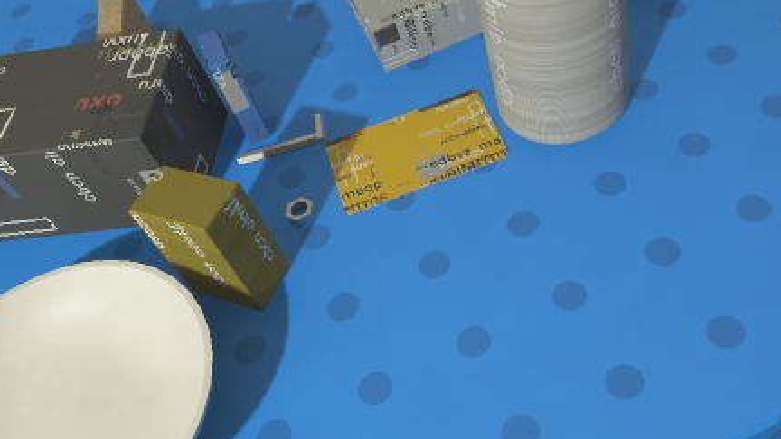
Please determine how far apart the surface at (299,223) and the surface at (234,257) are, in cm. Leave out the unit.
6
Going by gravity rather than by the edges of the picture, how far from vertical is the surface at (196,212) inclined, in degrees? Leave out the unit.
90
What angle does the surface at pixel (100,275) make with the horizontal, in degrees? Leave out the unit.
62
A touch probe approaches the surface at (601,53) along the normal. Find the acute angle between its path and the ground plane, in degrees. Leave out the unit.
0
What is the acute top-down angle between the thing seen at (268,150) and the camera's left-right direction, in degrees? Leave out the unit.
9
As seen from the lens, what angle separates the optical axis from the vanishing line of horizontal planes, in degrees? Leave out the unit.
49
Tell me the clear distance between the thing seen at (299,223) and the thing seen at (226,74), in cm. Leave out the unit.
6
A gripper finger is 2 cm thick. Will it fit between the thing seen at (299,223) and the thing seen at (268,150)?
Yes
